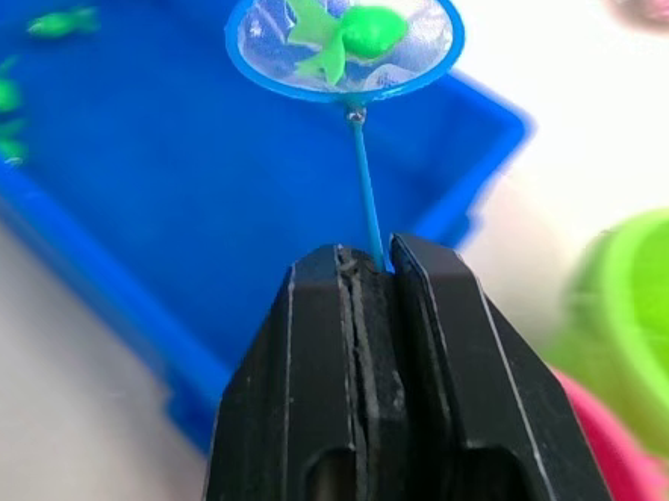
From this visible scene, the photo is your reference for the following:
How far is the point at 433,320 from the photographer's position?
2.64 inches

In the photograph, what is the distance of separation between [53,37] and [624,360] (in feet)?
1.14

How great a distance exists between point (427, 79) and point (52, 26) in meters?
0.27

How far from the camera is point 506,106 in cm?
28.7

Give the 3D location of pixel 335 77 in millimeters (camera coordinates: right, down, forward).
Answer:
(0, -52, 176)

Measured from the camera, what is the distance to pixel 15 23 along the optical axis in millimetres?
331

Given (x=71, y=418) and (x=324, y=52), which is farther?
(x=71, y=418)

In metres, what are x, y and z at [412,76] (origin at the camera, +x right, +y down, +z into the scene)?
(0.023, -0.053, 0.176)

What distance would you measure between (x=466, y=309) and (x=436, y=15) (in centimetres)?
14.4

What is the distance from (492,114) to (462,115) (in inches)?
0.65

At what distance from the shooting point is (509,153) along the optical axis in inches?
10.32

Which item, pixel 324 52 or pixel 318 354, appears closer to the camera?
pixel 318 354

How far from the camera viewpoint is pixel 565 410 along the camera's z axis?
0.201 feet

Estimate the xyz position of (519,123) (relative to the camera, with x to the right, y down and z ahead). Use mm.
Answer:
(90, -62, 283)

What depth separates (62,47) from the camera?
1.174 ft

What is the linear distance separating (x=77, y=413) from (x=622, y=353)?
0.716ft

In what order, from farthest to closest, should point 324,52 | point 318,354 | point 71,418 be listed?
point 71,418, point 324,52, point 318,354

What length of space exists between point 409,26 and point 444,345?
0.15m

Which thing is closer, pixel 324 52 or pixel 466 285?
pixel 466 285

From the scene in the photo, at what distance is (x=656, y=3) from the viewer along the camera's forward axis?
49.2 cm

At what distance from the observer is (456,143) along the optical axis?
31.0 cm

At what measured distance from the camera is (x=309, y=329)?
0.217 ft

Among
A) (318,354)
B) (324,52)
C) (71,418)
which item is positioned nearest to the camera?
(318,354)
